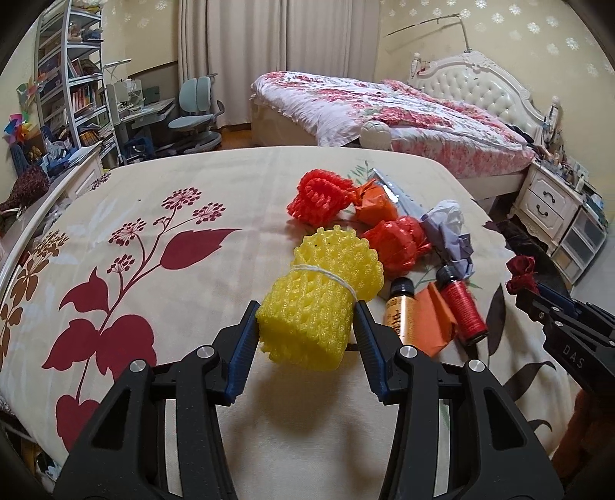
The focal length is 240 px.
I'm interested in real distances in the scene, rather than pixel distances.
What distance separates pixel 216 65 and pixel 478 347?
9.667 feet

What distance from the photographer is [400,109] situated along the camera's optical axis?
0.742 metres

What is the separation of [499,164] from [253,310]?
4.818 feet

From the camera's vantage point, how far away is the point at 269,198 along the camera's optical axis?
27.3 cm

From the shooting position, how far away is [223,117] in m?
2.387

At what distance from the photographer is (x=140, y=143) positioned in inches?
56.70

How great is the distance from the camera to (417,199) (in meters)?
0.288

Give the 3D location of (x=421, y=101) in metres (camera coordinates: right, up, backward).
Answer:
(0.755, 0.984, -1.238)

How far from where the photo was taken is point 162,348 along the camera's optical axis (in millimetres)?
136

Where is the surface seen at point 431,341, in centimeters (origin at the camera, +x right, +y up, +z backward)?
(8.0, -6.0, -13.1)

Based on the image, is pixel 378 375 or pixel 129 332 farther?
pixel 129 332

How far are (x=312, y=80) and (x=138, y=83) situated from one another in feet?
6.207

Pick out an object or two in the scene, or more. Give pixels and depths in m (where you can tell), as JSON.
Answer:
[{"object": "yellow foam net", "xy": [319, 292]}, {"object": "bedcover", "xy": [173, 185], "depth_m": 0.305}]

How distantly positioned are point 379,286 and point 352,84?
2259mm

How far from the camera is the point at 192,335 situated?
0.483ft

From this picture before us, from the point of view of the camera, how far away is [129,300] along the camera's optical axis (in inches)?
6.35

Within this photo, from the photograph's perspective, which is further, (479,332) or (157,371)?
(479,332)

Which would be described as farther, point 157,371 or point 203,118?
point 203,118
